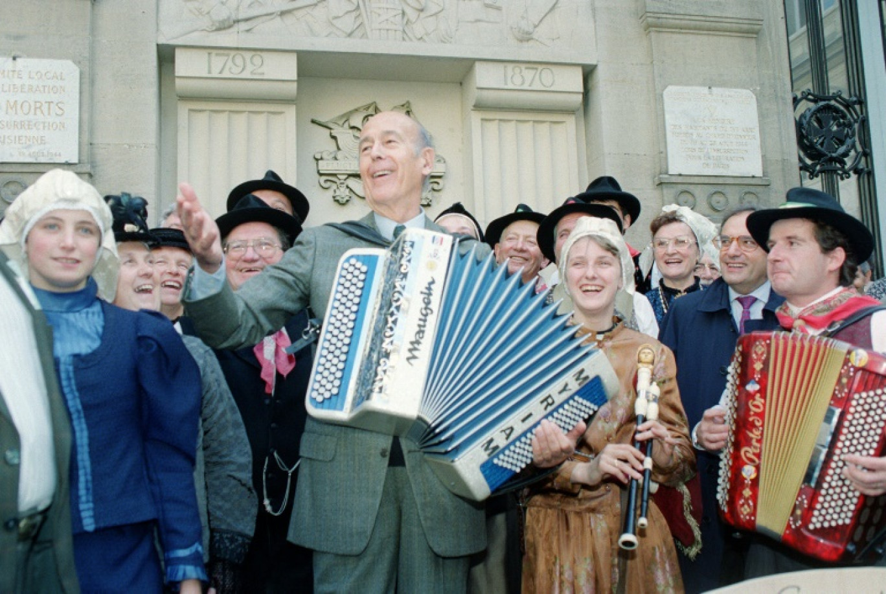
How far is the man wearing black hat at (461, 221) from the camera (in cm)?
472.7
